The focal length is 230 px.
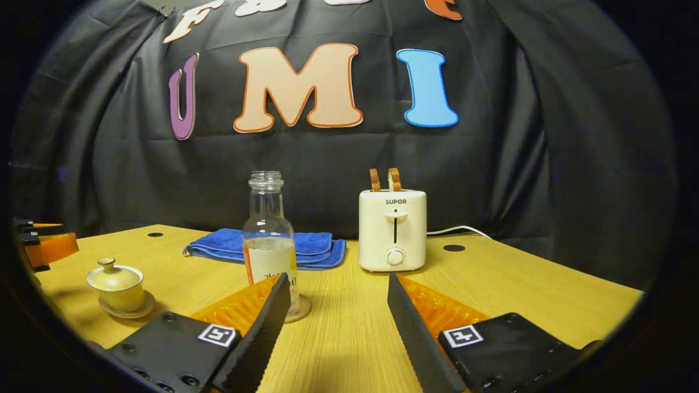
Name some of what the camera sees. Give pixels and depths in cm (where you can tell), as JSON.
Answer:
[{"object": "white toaster", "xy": [391, 229], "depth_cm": 37.4}, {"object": "wooden table", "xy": [527, 288]}, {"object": "clear water bottle", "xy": [267, 239]}, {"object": "pale teacup", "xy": [118, 288]}]

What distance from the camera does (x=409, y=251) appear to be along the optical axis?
0.37 m

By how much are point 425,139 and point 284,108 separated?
412mm

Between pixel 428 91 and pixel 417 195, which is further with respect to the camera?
pixel 428 91

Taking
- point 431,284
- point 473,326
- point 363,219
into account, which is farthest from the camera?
point 363,219

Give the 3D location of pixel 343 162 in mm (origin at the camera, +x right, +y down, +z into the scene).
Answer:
(-17, -102, 593)

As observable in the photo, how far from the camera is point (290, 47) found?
0.55 meters

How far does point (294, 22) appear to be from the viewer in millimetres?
534

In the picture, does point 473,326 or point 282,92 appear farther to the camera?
point 282,92

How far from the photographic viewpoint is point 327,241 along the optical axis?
52.1cm

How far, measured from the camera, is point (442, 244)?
53.1 centimetres

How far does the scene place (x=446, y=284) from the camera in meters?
0.32

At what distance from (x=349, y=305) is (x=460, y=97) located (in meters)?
0.66

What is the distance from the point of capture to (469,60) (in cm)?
51.8

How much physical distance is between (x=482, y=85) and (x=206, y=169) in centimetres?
93.6

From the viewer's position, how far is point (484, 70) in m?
0.52

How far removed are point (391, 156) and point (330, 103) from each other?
238 mm

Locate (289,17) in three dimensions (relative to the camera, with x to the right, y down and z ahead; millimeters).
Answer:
(-212, -726, 532)
